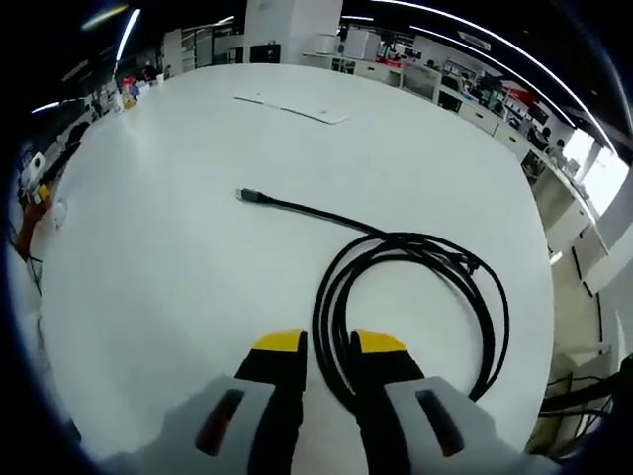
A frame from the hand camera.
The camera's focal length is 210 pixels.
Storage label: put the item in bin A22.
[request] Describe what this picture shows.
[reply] A gripper with yellow-tipped fingers reaches over a coiled black cable on a large white table in a room with desks and shelves in the background.
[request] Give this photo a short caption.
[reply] Gripper over a coiled black cable
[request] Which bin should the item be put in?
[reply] A22
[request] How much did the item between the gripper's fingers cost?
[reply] The photo can't show that.
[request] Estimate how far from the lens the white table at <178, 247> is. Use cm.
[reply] 14.9
